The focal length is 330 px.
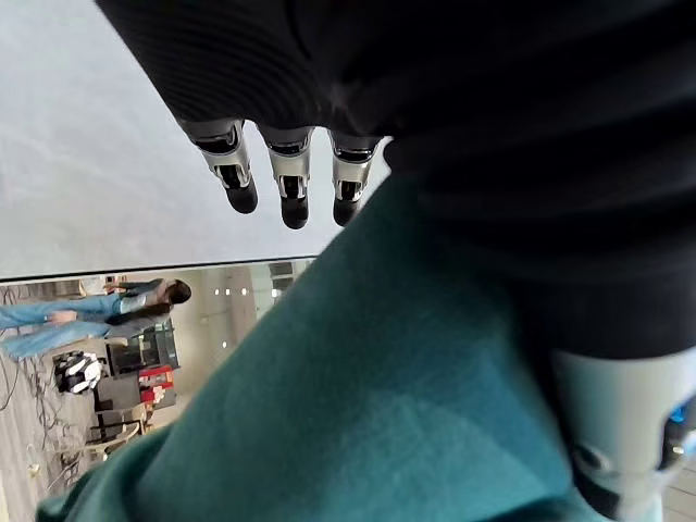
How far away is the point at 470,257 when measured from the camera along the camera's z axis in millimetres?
72

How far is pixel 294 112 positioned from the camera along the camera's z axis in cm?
9.3

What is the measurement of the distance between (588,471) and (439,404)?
41mm

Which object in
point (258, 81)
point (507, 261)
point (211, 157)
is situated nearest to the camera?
point (507, 261)

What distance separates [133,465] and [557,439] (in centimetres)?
10.6

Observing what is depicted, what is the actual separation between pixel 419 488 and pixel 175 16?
0.110 metres

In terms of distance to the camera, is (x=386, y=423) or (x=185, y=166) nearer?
(x=386, y=423)

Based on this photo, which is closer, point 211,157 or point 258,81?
point 258,81

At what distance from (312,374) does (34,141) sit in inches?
22.04

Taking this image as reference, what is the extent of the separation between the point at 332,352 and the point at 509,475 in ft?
0.159

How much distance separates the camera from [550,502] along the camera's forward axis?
0.080m

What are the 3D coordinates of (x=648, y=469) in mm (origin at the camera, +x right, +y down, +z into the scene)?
(59, 40, 66)

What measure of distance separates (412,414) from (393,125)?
61mm

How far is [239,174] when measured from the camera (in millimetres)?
174

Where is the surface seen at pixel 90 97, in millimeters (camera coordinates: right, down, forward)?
(-362, -238, 449)

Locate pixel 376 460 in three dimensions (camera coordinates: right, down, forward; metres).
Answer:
(0.005, 0.041, 0.071)

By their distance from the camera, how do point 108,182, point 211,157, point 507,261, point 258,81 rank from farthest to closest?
point 108,182 > point 211,157 > point 258,81 > point 507,261

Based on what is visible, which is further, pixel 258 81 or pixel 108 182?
pixel 108 182

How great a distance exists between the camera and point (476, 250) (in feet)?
0.212

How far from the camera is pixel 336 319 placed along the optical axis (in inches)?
3.00

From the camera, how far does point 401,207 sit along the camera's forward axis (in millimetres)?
79

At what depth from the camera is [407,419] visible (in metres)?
0.072

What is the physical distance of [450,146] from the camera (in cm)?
5.8
